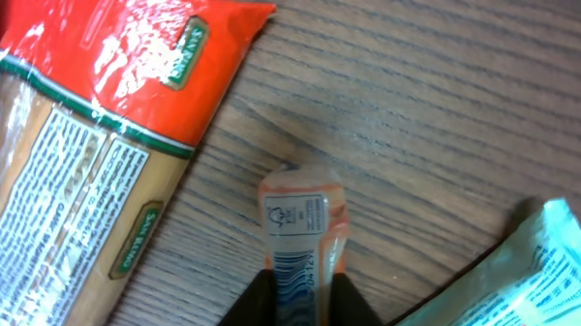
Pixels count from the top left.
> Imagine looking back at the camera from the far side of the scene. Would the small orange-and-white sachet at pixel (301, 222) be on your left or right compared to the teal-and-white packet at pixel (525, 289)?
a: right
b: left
a
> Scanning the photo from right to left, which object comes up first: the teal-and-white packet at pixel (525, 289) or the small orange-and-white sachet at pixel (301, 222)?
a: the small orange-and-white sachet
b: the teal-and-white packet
b
